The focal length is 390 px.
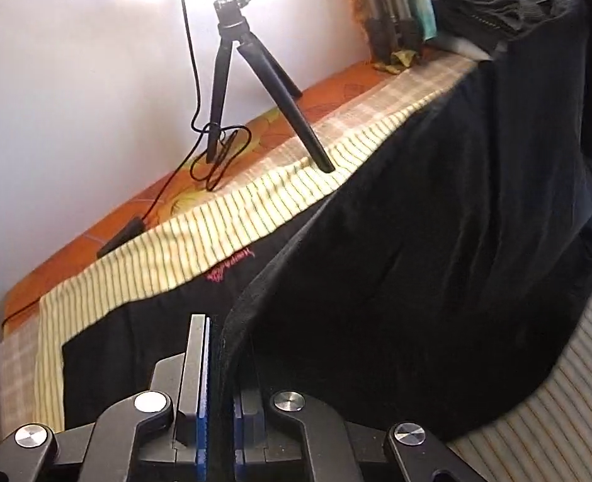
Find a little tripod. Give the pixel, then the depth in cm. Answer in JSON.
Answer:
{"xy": [283, 99], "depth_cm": 36.9}

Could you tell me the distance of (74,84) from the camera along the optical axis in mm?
346

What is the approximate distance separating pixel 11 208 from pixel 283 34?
0.413m

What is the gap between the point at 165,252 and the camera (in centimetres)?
37.4

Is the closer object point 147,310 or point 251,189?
point 147,310

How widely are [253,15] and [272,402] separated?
1.495ft

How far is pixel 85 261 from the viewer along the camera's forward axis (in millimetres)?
417

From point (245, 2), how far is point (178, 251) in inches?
10.45

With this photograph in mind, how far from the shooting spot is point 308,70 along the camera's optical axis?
0.499m

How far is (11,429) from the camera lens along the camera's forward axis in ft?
0.909

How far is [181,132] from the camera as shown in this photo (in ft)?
1.485

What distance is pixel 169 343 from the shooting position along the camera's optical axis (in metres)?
0.298

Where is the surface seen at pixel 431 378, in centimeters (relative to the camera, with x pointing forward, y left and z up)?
(17.8, -7.1, -6.8)

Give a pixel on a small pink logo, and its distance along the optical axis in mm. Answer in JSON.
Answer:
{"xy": [221, 268], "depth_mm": 339}

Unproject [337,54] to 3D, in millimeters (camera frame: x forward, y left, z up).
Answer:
(504, -68, 261)

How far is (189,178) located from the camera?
0.452 metres

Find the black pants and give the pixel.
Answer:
(447, 236)

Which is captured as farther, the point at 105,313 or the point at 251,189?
the point at 251,189

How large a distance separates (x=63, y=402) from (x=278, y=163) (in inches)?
12.84

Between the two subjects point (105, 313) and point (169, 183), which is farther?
point (169, 183)
